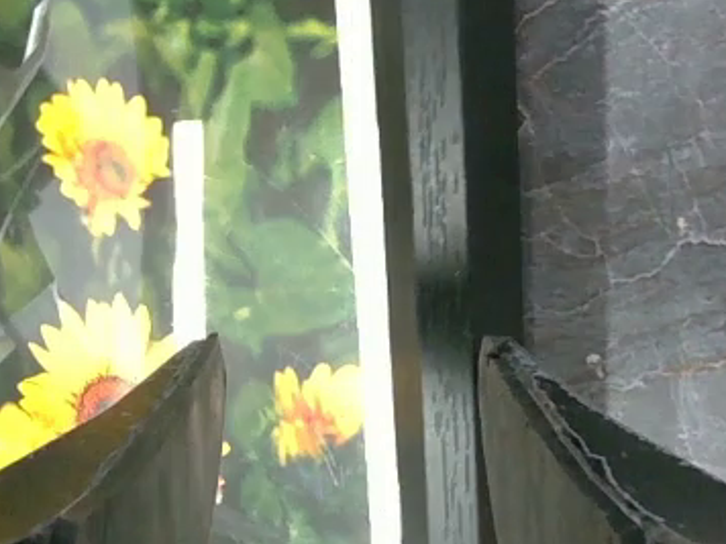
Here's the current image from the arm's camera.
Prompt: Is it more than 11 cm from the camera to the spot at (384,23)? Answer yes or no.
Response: Yes.

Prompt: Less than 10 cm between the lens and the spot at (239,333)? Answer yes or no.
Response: No.

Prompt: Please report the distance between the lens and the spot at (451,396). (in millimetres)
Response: About 180 mm.

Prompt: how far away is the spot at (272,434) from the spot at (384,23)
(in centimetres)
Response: About 10.1 cm.

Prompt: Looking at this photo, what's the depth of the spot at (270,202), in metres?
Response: About 0.198 m.

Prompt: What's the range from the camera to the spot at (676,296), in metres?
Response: About 0.163 m.

